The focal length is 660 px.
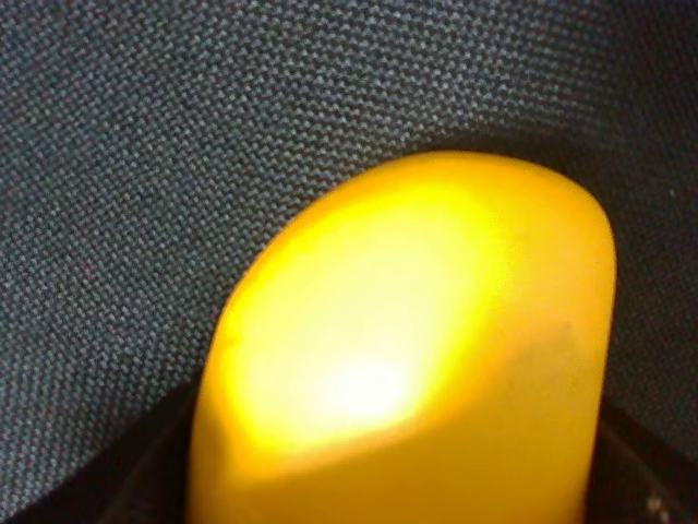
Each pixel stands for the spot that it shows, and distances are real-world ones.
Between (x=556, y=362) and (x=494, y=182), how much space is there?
0.083 feet

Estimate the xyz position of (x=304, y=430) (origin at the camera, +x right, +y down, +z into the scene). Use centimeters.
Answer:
(-0.5, 2.1, 8.1)

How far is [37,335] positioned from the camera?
0.393ft

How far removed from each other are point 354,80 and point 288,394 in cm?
5.6

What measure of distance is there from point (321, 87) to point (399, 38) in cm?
1.5

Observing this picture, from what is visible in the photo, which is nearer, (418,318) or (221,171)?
(418,318)

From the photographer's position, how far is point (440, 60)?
11.3 cm

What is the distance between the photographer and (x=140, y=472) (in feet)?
0.261

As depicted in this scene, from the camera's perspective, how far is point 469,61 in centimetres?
11.3

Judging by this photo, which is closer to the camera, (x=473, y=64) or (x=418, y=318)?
(x=418, y=318)

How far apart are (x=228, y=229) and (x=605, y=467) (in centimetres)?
7.1

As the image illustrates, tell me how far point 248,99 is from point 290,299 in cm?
4.2

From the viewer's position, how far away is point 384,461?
8.0cm

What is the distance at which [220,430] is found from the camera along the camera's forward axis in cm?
8.6

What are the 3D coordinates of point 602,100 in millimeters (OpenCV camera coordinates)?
(44, -28, 117)

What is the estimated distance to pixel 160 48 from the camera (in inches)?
4.28

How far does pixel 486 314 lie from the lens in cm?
8.3

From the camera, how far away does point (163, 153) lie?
11.3 centimetres

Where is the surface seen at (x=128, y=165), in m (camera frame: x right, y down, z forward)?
(-0.037, -0.016, 0.113)

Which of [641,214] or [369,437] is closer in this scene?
[369,437]

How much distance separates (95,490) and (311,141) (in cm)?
6.5
